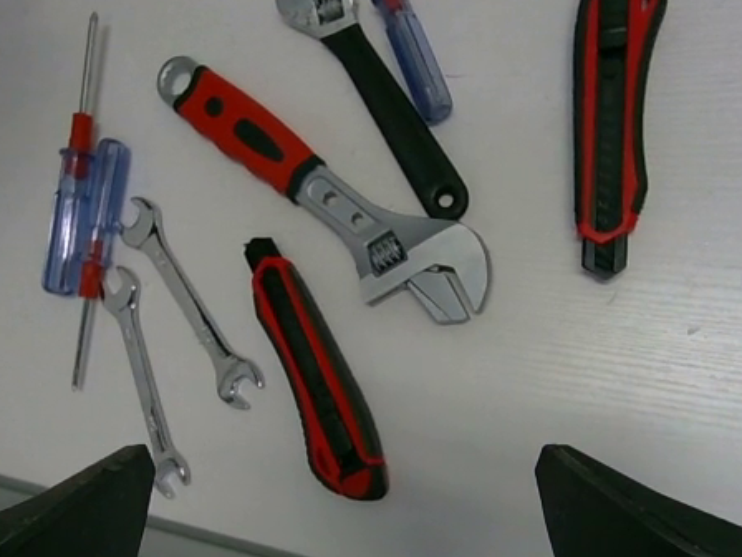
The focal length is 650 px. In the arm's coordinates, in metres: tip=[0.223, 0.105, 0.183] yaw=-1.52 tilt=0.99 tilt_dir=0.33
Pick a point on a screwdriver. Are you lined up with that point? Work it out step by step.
Screwdriver: pixel (62, 277)
Where the gripper would land if it went straight down: (495, 435)
Error right in the picture ≈ -0.275 m
Error up in the picture ≈ 0.103 m
Picture right, in the arm's axes = (cos(yaw), sin(yaw)) = (cos(-1.52), sin(-1.52)) = (0.051, -0.999)
Picture up, in the arm's axes = (-sin(yaw), cos(yaw)) = (0.999, 0.051)
Move = error right × picture right + error up × picture up = -0.275 × (0.051, -0.999) + 0.103 × (0.999, 0.051) = (0.089, 0.280) m
Target = tip + move = (0.223, 0.105) + (0.089, 0.280) = (0.312, 0.385) m
Distance to move = √(0.089² + 0.280²) = 0.294 m
Lined up (within 0.02 m)? 0.294 ≥ 0.02, so no
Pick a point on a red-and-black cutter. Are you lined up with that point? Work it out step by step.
Red-and-black cutter: pixel (345, 453)
Where the gripper would land if it went straight down: (495, 435)
Error right in the picture ≈ -0.075 m
Error up in the picture ≈ -0.008 m
Picture right, in the arm's axes = (cos(yaw), sin(yaw)) = (cos(-1.52), sin(-1.52)) = (0.051, -0.999)
Picture up, in the arm's axes = (-sin(yaw), cos(yaw)) = (0.999, 0.051)
Move = error right × picture right + error up × picture up = -0.075 × (0.051, -0.999) + (-0.008) × (0.999, 0.051) = (-0.012, 0.075) m
Target = tip + move = (0.223, 0.105) + (-0.012, 0.075) = (0.211, 0.180) m
Distance to move = √((-0.012)² + 0.075²) = 0.076 m
Lined up (within 0.02 m)? 0.076 ≥ 0.02, so no
